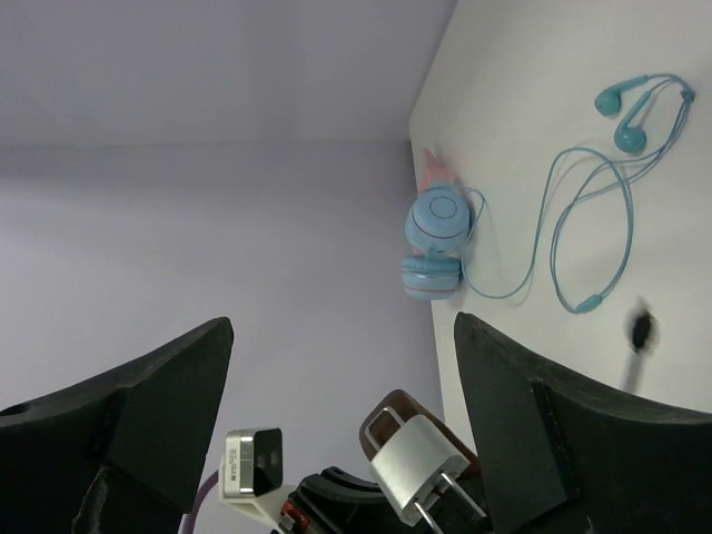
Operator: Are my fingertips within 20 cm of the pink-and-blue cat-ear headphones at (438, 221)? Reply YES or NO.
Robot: NO
